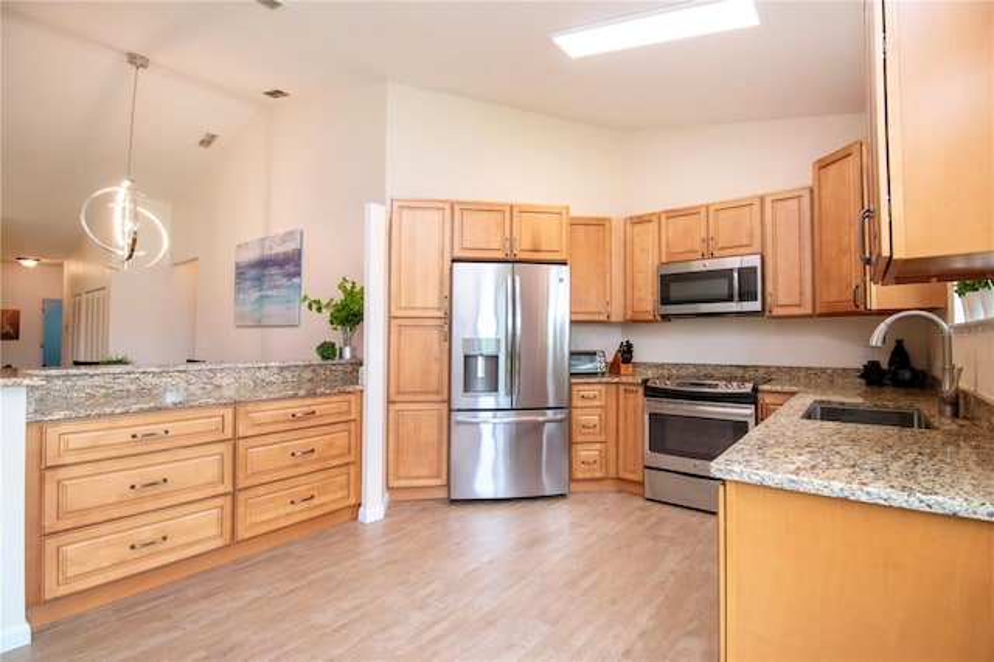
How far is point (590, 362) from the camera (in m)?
4.137
